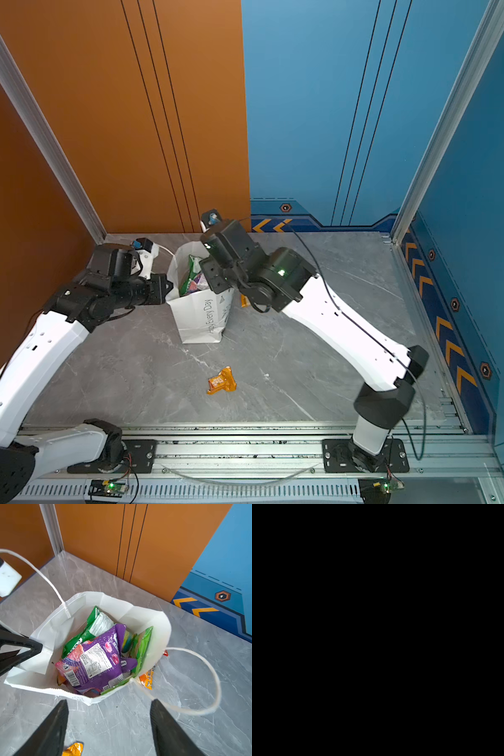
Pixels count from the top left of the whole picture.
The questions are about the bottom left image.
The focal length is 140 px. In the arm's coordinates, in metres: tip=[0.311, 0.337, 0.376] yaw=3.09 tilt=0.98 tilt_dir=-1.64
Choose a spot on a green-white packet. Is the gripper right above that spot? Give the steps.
Green-white packet: pixel (98, 626)
Spot straight below the gripper: (104, 709)
Error right in the image ≈ -0.016 m
Error up in the image ≈ 0.146 m
Image right, in the arm's axes = (cos(yaw), sin(yaw)) = (cos(3.09), sin(3.09)) = (-0.999, 0.052)
Image up, in the arm's axes = (-sin(yaw), cos(yaw)) = (-0.052, -0.999)
Move = error right × image right + error up × image up = -0.016 × (-0.999, 0.052) + 0.146 × (-0.052, -0.999) = (0.008, -0.147) m
Target = tip + move = (0.311, 0.337) + (0.008, -0.147) = (0.319, 0.190) m
Length of the move = √(0.008² + (-0.147)²) = 0.147 m
Lined up (within 0.02 m)? 0.147 ≥ 0.02, so no
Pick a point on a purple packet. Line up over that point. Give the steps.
Purple packet: pixel (94, 662)
Spot straight below the gripper: (104, 709)
Error right in the image ≈ -0.020 m
Error up in the image ≈ 0.074 m
Image right, in the arm's axes = (cos(yaw), sin(yaw)) = (cos(3.09), sin(3.09)) = (-0.999, 0.052)
Image up, in the arm's axes = (-sin(yaw), cos(yaw)) = (-0.052, -0.999)
Move = error right × image right + error up × image up = -0.020 × (-0.999, 0.052) + 0.074 × (-0.052, -0.999) = (0.016, -0.075) m
Target = tip + move = (0.311, 0.337) + (0.016, -0.075) = (0.327, 0.262) m
Length of the move = √(0.016² + (-0.075)²) = 0.077 m
Lined up before the move (within 0.02 m)? 0.077 ≥ 0.02, so no
